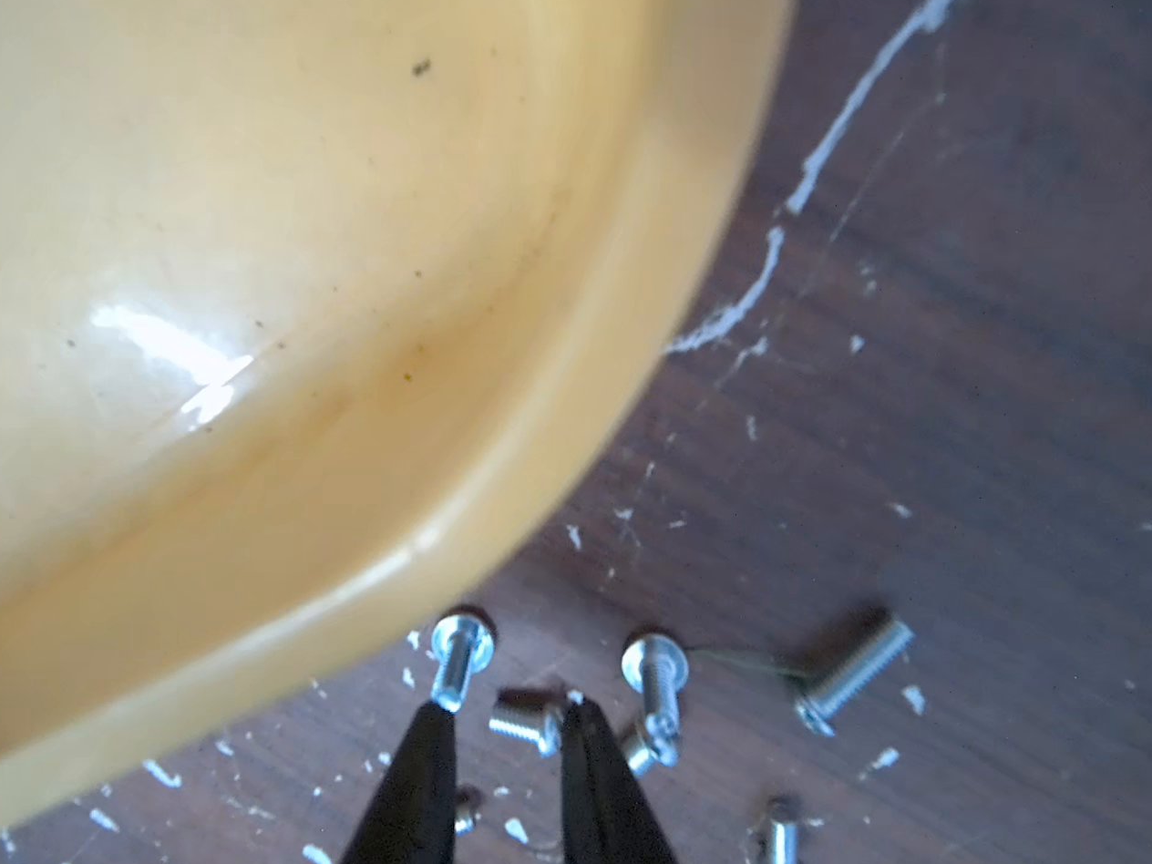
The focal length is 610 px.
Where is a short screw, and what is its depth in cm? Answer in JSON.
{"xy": [653, 662], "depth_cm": 11.1}
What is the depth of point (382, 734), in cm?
12.6
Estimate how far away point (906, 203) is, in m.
0.089
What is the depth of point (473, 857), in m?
0.132
